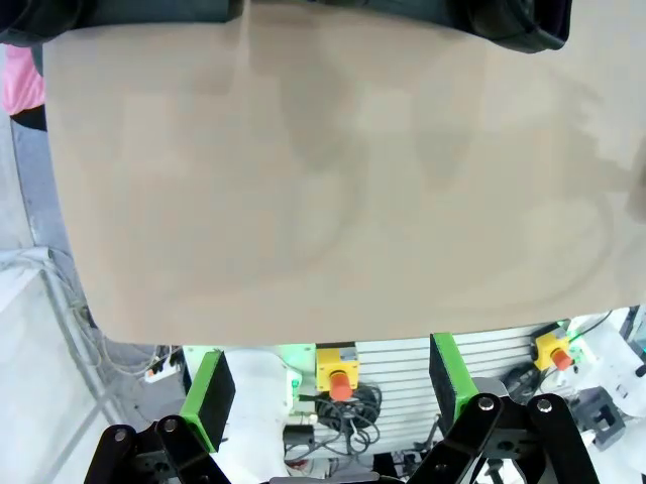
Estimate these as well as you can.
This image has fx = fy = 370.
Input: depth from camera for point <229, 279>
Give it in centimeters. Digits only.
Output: 41.5
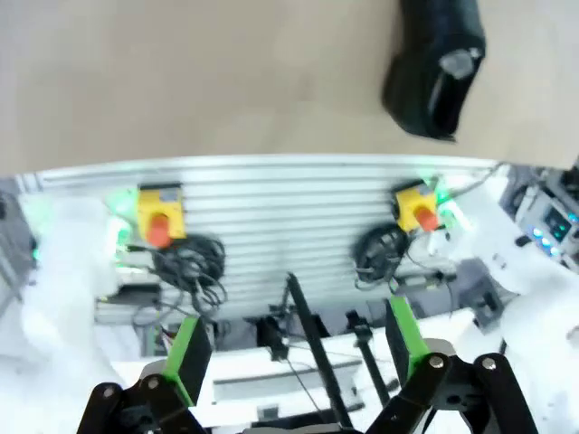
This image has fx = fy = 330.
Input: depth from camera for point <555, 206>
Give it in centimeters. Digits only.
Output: 190.9
